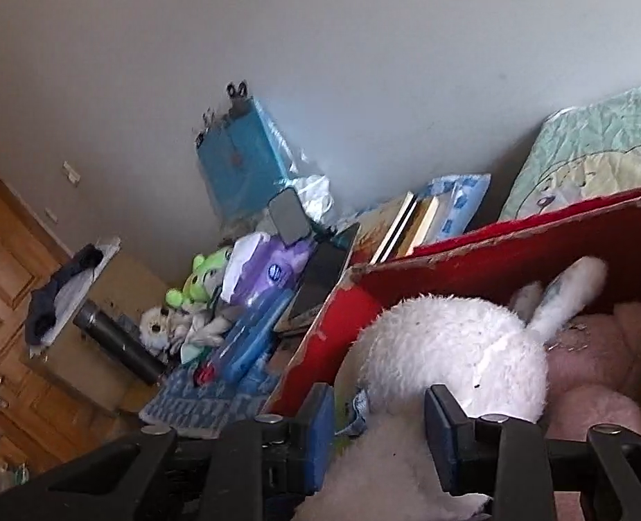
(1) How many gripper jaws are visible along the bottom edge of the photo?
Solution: Two
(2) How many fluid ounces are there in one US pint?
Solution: 16 fluid ounces
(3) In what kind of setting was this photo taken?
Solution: A cluttered indoor room
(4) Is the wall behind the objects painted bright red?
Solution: No, it is greyish
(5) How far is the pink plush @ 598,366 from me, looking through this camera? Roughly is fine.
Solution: 0.17m
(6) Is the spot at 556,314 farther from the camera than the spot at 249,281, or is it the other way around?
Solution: The spot at 249,281
